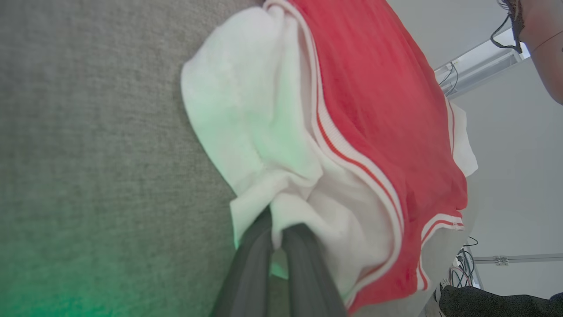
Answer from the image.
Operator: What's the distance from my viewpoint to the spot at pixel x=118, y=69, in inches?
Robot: about 2.7 inches
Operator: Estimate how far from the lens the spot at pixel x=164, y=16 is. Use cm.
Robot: about 8.2 centimetres
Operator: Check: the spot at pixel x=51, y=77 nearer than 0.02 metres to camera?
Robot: no
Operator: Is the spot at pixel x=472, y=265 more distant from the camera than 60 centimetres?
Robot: yes
